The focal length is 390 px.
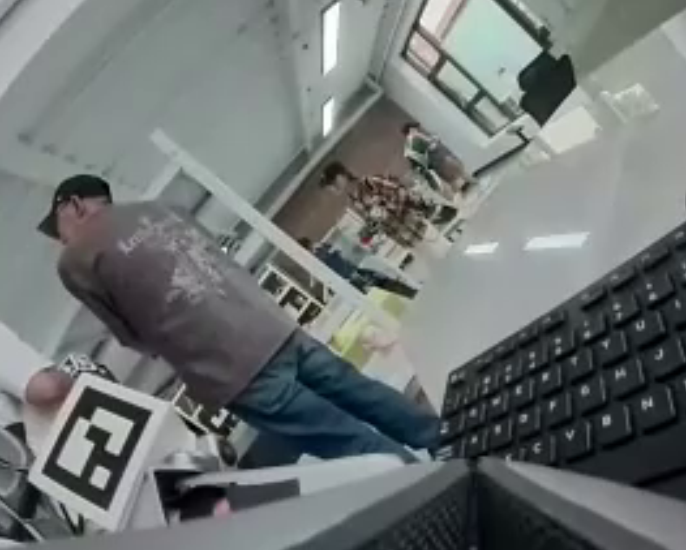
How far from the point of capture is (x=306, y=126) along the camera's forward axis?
5021 millimetres

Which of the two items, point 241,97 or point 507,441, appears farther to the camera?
point 241,97

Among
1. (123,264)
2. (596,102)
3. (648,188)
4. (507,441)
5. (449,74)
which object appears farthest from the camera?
(449,74)

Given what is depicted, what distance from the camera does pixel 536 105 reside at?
234.0 centimetres

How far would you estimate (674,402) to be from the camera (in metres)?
0.101

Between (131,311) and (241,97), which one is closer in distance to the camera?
(131,311)

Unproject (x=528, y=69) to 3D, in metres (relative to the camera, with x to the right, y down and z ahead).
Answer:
(1.153, -1.401, 2.243)

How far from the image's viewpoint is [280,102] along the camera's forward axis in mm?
4593

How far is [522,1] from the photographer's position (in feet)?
8.856

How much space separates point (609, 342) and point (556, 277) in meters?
0.130

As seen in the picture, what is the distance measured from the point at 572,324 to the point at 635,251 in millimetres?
71

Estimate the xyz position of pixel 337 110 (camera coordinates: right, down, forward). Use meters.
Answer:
(-0.144, -2.183, 5.190)

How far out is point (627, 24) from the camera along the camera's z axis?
186.9 centimetres

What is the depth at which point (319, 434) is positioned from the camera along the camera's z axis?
110.7cm

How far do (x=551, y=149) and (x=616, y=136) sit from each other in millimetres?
185

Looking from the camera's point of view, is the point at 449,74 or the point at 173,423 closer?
the point at 173,423

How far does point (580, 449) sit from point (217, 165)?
488.2 centimetres

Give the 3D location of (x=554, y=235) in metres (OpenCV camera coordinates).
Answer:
(0.186, -0.036, 0.316)

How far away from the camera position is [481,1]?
11.845 feet

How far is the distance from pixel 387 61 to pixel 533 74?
3.117m

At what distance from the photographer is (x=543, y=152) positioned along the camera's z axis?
0.533 metres

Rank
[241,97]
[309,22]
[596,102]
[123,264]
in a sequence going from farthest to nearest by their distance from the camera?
[241,97]
[309,22]
[123,264]
[596,102]

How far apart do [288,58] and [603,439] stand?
13.890 ft
